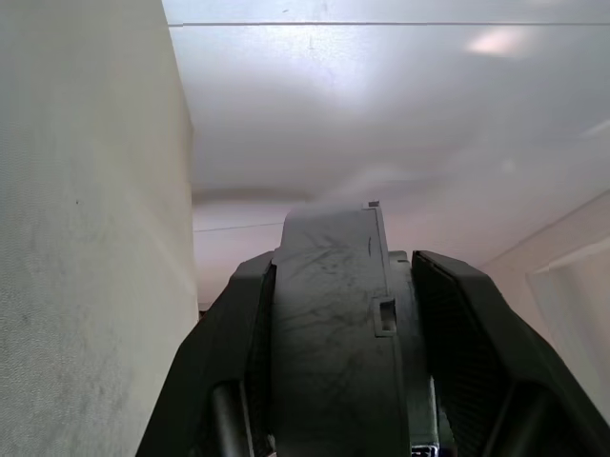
### How far off is pixel <422, 373> from whoever took this picture (meters)? Format: JSON
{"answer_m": 0.081}

### depth of pixel <387, 45>
Answer in meters. Format: JSON
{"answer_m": 0.383}

### How much more remote from the camera is pixel <371, 233> than pixel <377, 369> (meters)? Format: JSON
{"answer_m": 0.026}

### Pixel <394, 345>: more than 0.052 meters from the lens or not? Format: JSON
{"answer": true}

### In this picture, how far from the camera is pixel <346, 323> (meters)? Format: JSON
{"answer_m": 0.081}

